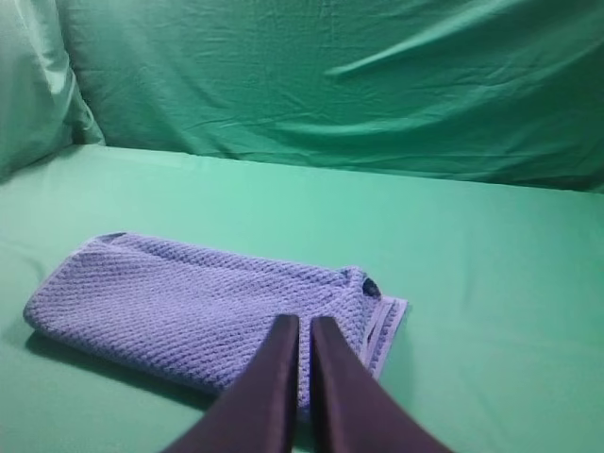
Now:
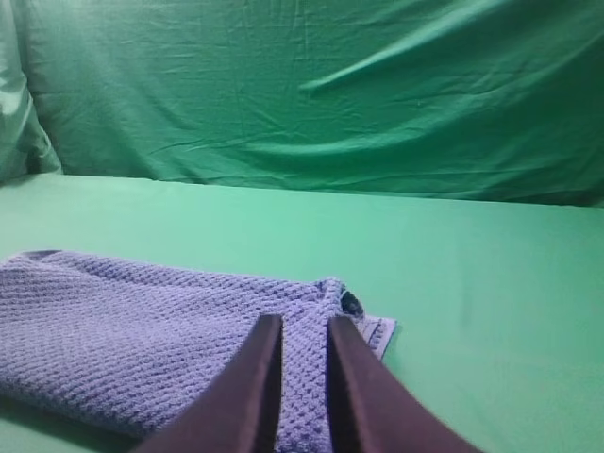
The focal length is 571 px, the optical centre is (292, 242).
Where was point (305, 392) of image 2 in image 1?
hidden
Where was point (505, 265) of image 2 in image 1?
[506, 249]
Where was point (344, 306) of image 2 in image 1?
[365, 290]
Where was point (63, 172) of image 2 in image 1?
[105, 143]
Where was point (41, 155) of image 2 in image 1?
[86, 128]
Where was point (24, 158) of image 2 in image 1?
[69, 130]
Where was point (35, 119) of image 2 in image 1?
[78, 94]
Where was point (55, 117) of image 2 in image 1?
[96, 92]
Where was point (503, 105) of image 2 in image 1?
[514, 95]
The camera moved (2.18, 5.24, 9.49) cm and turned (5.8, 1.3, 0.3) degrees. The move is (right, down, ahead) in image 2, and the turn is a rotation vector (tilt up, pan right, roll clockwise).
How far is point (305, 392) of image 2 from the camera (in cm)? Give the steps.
Same point in image 1: hidden, so can't triangulate
Depth ~ 36.0 cm
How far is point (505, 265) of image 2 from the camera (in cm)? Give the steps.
Same point in image 1: (506, 249)
Lens distortion: small
With the camera's turn undone = (506, 249) rotated by (-5.8, -1.3, -0.3) degrees = (493, 306)
Shift in y = 306 - 265 = 41 px
Pixels from centre = 306 - 242 = 64 px
Depth = (focal length * move down - pixels from centre * move ahead) / shift = (571 * 5.24 - 64 * 9.49) / 41 = (2992.04 - 607.36) / 41 = 2384.68 / 41 = 58.2 cm
